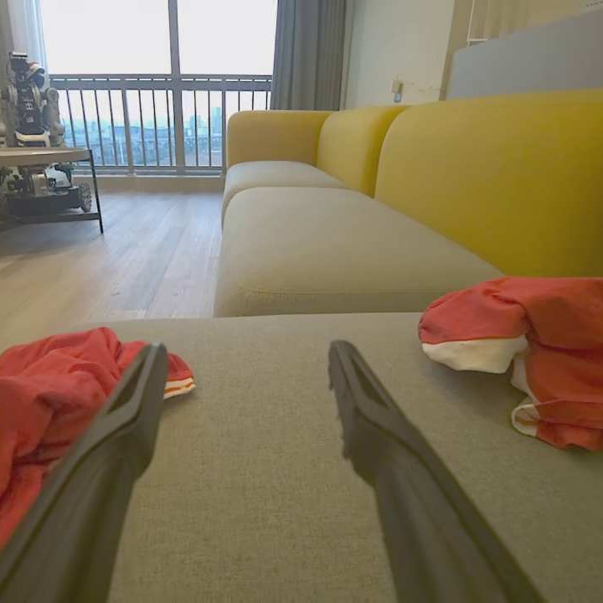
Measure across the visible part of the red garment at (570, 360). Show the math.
Real span ≈ 13.0 cm
Opposite edges: (547, 440), (594, 278)
Span in the image = √((594 - 547)² + (440 - 278)²) = 169 px
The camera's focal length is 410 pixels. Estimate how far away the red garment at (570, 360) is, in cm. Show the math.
Depth = focal length · real span / span in the image = 410 · 13.0 / 169 = 31.5 cm
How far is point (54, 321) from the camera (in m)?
1.364
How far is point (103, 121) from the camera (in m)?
3.761
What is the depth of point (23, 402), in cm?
25.1
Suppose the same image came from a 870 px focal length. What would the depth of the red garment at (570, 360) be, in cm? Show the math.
Depth = focal length · real span / span in the image = 870 · 13.0 / 169 = 66.9 cm
